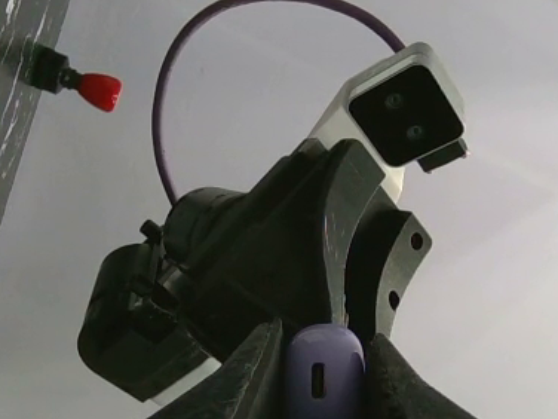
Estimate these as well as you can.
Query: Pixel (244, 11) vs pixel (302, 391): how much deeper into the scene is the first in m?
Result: 0.601
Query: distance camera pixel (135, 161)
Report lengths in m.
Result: 0.729
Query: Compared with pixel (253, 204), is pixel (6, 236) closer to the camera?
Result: No
